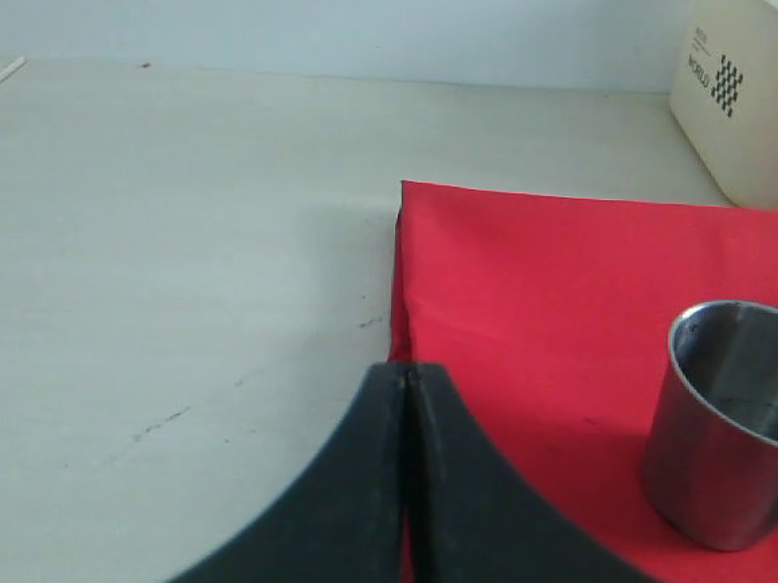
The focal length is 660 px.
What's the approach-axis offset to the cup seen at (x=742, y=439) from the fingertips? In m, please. Approximately 0.091 m.
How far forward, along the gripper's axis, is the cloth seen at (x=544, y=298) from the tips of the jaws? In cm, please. About 25.3 cm, forward only.
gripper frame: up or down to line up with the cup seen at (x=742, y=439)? In the tool frame, pointing straight at the cup seen at (x=742, y=439) requires the gripper to move down.
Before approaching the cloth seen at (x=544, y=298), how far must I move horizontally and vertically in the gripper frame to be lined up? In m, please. It's 0.083 m to the right and 0.102 m down.
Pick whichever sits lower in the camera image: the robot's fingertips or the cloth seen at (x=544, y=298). The robot's fingertips are lower in the camera image.
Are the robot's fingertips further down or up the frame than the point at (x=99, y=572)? The robot's fingertips are further up in the frame.
